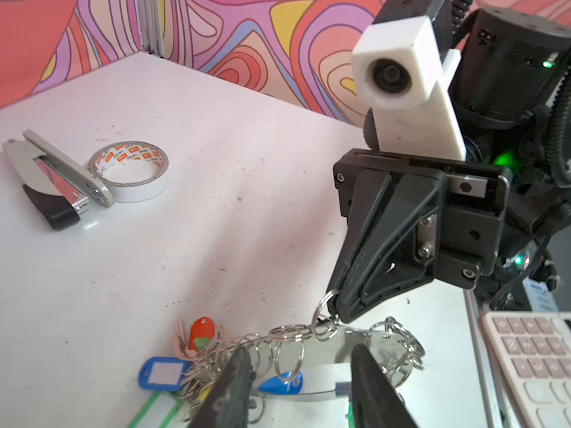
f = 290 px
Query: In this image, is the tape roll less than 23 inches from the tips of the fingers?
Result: Yes.
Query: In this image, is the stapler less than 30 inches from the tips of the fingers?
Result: Yes.
